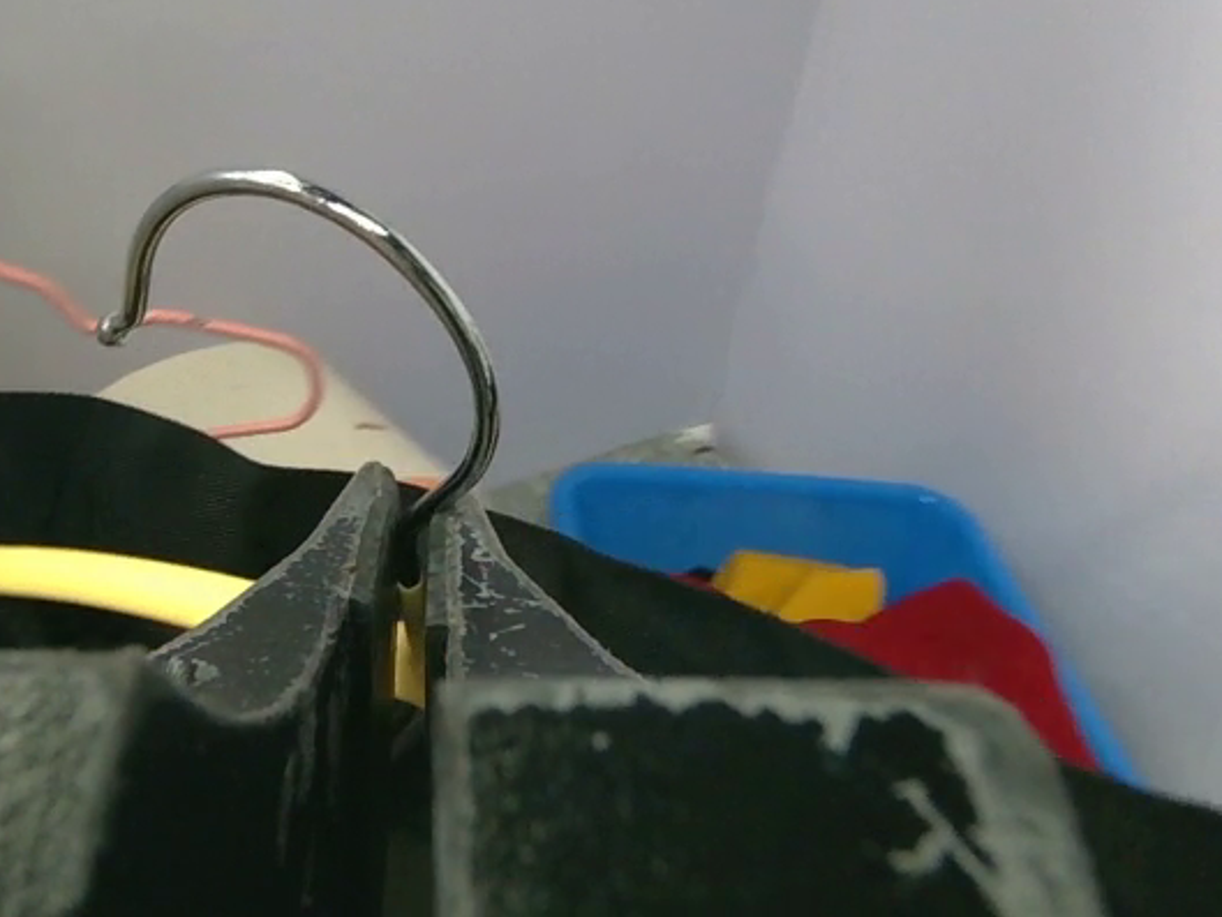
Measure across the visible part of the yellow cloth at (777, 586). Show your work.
Physical size ≈ 11.0 cm
Opposite edges: (715, 576), (881, 603)
Apparent size = √((881 − 715)² + (603 − 576)²) = 168 px
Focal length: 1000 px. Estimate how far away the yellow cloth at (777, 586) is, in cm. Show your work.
Distance from the camera = focal length × physical size / apparent size = 1000 × 11.0 / 168 = 65.5 cm
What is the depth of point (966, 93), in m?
0.713
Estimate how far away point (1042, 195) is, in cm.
68.1
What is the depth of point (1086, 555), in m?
0.708
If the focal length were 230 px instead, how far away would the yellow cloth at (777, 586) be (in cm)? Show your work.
Distance from the camera = focal length × physical size / apparent size = 230 × 11.0 / 168 = 15.1 cm
